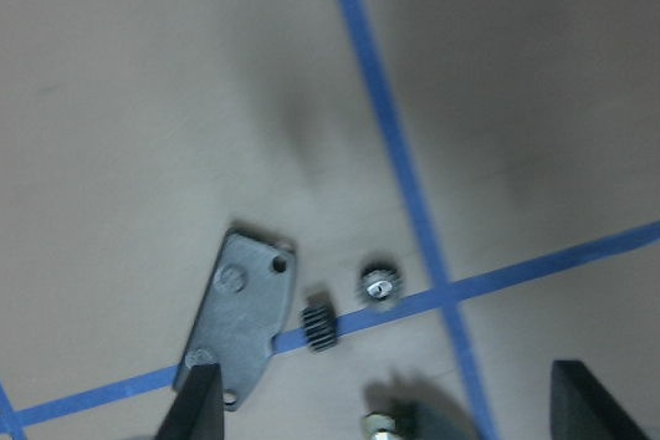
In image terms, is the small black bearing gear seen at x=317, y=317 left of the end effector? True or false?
true

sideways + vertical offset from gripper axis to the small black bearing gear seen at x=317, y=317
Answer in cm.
2.4 cm to the left and 2.6 cm down

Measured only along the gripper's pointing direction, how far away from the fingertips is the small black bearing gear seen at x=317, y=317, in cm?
11.5 cm

